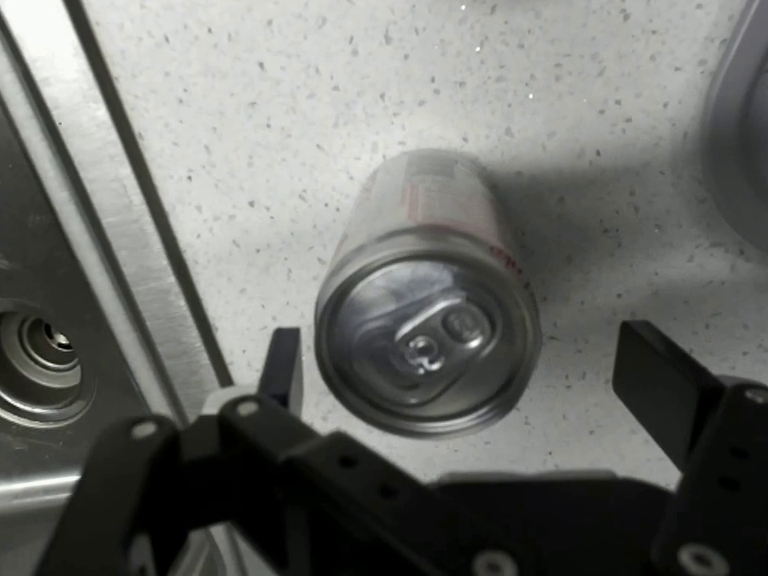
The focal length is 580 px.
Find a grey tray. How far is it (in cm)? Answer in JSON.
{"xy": [733, 168], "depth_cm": 19.9}
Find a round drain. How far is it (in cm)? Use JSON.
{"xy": [24, 364], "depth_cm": 49.5}
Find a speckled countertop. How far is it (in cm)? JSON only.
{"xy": [248, 144], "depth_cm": 23.1}
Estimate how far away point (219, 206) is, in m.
0.243
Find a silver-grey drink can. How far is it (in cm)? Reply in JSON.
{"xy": [427, 300], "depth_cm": 13.6}
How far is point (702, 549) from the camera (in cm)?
7.0
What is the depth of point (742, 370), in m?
0.248
